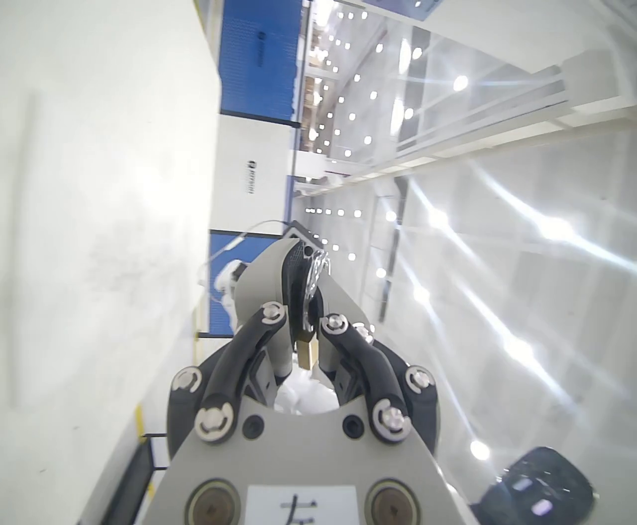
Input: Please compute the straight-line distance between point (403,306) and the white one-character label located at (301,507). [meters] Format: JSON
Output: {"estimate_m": 5.499}
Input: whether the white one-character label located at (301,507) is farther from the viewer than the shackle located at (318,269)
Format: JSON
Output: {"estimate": false}
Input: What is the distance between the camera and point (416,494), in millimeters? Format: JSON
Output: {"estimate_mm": 48}
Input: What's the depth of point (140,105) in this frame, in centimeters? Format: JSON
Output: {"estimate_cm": 24.3}
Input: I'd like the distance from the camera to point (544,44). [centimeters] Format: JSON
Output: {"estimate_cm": 209.8}
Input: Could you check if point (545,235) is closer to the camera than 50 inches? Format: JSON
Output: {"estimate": false}
